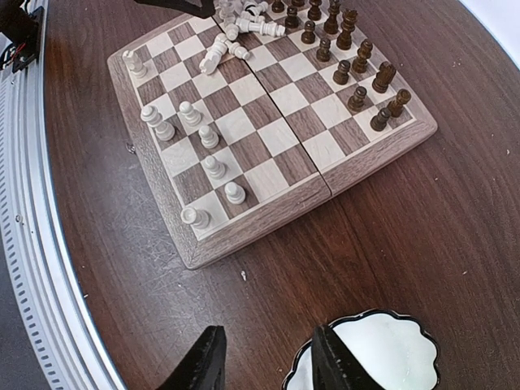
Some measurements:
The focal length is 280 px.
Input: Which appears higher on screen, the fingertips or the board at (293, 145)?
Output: In the image, the board at (293, 145) appears higher than the fingertips.
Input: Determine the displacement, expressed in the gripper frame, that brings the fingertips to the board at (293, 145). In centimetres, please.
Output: The move is 2.4 cm to the right, 2.8 cm up and 17.9 cm forward.
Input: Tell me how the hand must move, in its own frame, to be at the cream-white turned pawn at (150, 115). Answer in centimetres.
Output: The fingertips will meet the cream-white turned pawn at (150, 115) after a gripper-frame move of 9.7 cm to the left, 6.1 cm up and 15.7 cm forward.
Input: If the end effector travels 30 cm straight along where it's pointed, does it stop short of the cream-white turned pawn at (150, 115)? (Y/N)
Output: N.
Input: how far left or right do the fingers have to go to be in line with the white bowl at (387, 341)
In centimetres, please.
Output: That's 10.1 cm to the right.
